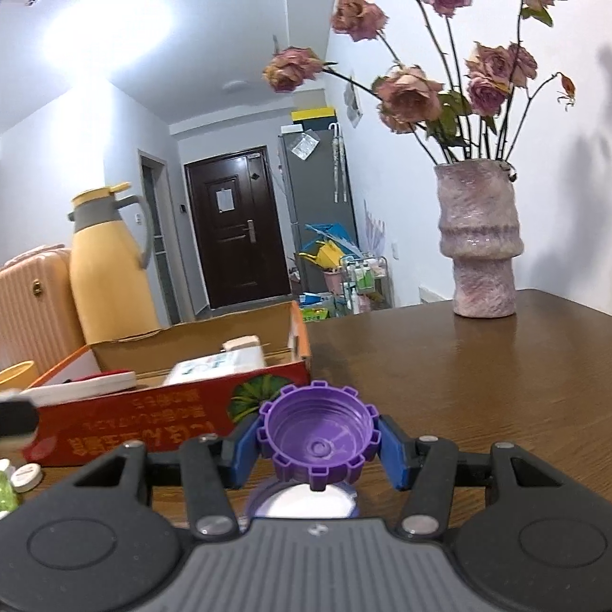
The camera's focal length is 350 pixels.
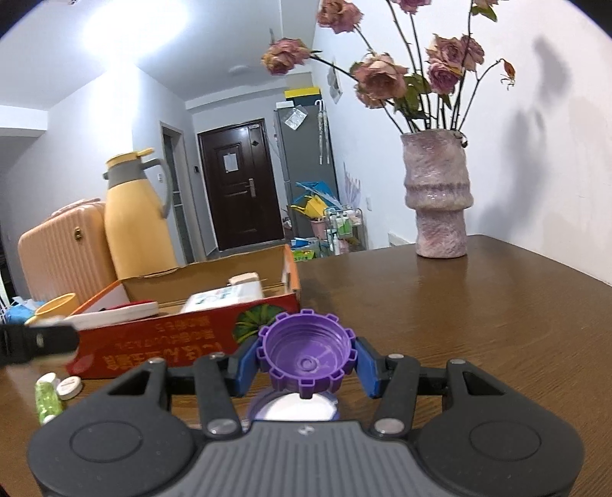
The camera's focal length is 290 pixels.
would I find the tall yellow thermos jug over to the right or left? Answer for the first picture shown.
left
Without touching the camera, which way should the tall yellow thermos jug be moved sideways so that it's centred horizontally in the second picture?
right
